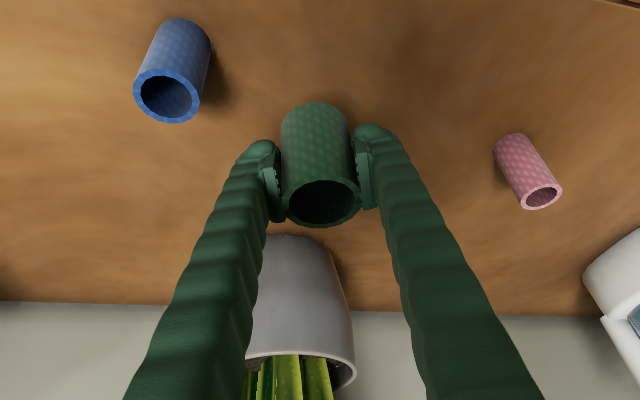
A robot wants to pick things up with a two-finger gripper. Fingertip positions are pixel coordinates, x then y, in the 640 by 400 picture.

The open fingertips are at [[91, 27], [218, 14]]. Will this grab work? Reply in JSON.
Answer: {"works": false, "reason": "slips"}

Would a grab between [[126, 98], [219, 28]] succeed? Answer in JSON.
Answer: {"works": true}

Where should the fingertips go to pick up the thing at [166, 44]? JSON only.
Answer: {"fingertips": [[125, 48], [222, 88]]}

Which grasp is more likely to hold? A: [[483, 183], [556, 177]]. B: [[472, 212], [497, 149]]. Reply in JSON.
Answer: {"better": "A", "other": "slips"}

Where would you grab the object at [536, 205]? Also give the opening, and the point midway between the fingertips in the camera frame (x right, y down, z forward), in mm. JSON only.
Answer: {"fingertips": [[494, 186], [557, 154]], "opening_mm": 53, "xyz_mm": [175, -25, 329]}

